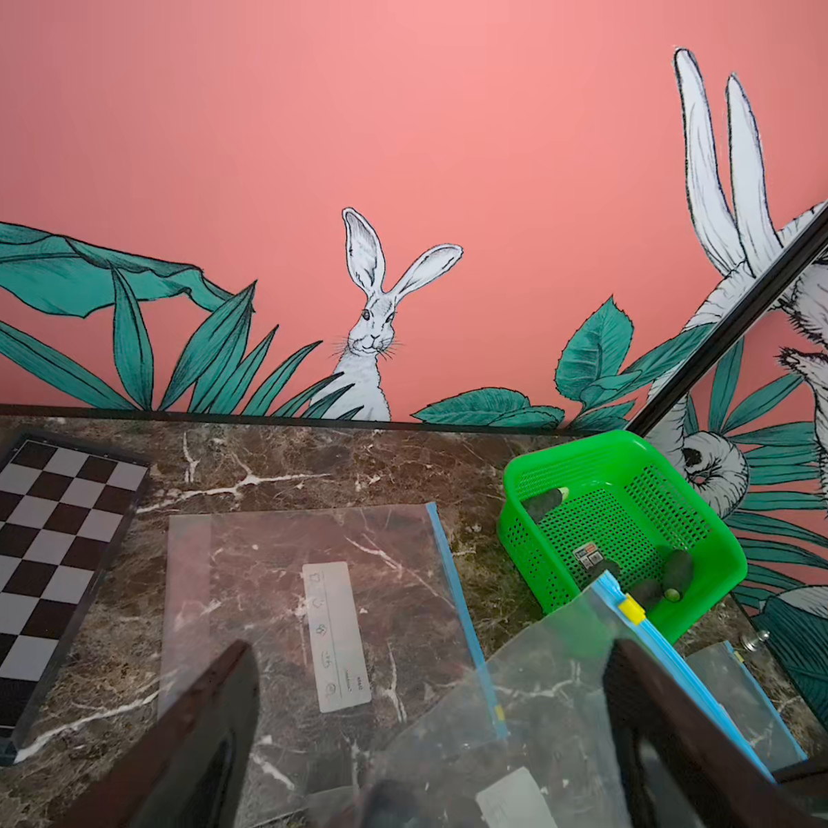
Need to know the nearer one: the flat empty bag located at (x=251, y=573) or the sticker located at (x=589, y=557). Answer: The flat empty bag
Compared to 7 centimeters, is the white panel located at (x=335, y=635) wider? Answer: No
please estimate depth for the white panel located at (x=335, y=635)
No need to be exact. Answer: 48 centimeters
